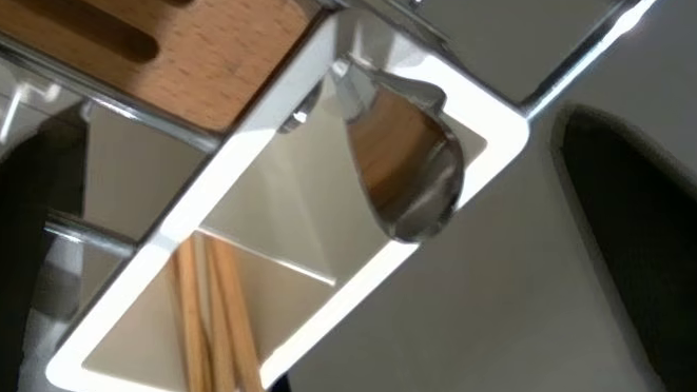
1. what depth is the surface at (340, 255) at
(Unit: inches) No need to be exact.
Around 9 in.
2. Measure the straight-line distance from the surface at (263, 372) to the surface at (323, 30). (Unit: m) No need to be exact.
Around 0.14 m.
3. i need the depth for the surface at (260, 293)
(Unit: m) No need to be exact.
Around 0.26 m.
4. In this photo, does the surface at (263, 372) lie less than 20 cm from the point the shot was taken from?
No.
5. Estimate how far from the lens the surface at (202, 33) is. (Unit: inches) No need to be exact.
Around 6 in.
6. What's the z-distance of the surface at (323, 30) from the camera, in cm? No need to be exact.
Around 15 cm.
